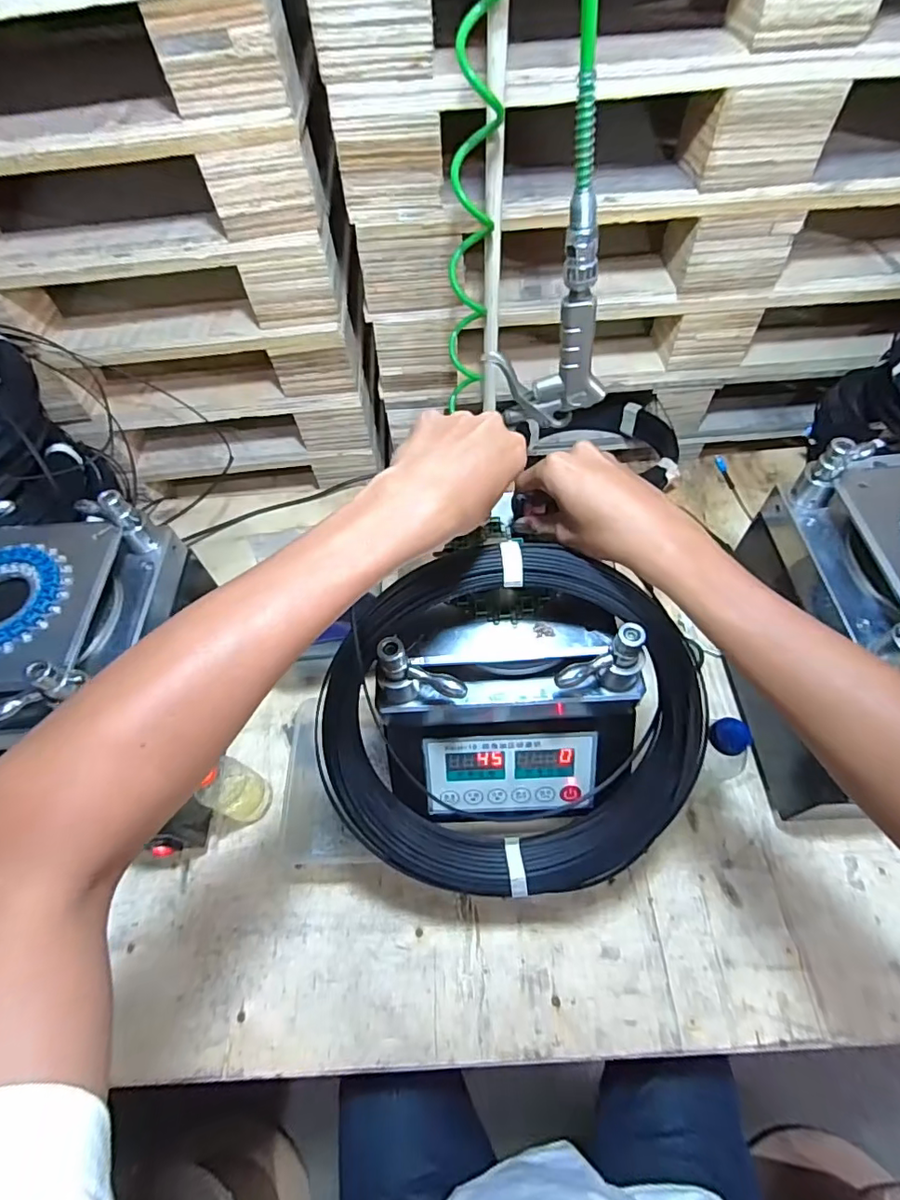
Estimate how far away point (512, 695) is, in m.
0.409
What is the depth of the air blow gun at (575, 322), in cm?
41.8
